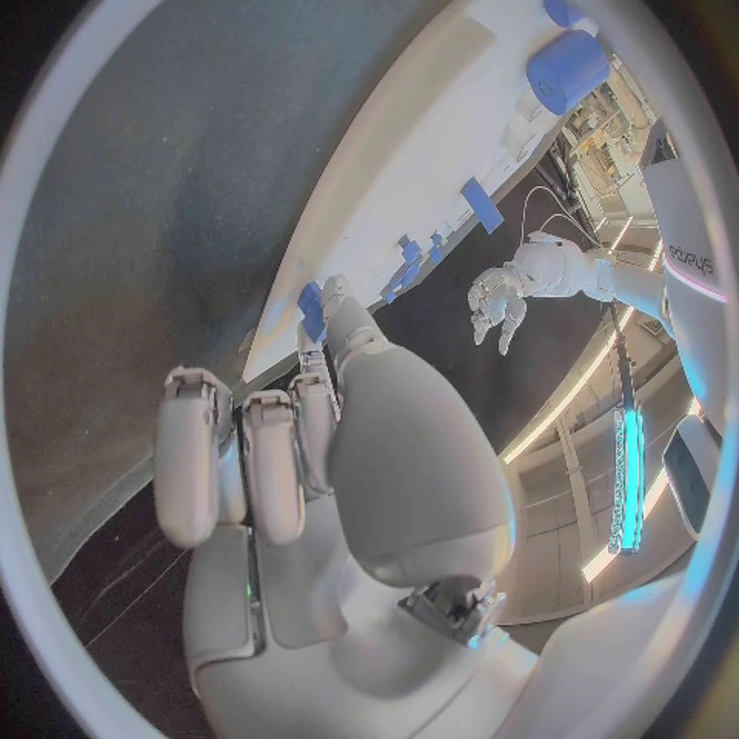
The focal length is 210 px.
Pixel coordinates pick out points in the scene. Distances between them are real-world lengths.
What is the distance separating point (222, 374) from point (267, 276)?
0.256 ft

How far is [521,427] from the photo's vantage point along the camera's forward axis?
1145 millimetres

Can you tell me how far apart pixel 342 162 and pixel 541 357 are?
1.468 meters

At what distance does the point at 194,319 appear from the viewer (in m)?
0.072

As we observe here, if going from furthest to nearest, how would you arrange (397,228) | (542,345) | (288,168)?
(542,345), (397,228), (288,168)

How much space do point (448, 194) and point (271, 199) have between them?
12.5 centimetres

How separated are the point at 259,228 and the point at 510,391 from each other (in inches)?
55.37

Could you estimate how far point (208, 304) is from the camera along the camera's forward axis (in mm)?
73

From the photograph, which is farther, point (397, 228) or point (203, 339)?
point (397, 228)

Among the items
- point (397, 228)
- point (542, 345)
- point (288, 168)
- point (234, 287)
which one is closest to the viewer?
point (288, 168)

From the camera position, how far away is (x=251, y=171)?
0.150ft

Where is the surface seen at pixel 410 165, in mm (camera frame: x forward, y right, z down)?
(67, 19, -66)

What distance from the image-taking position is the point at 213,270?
63mm

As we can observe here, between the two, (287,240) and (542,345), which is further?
(542,345)

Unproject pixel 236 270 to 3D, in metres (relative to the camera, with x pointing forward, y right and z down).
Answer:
(0.073, -0.052, -0.033)

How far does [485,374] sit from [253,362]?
1217mm

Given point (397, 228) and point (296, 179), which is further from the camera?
point (397, 228)

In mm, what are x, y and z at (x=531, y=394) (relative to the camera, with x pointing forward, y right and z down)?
(1081, 1095, 134)

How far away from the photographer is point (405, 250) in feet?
0.431

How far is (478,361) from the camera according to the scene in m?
1.053

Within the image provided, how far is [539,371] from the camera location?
1.038 metres

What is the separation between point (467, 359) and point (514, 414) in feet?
1.676

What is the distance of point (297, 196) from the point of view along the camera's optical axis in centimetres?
6.8
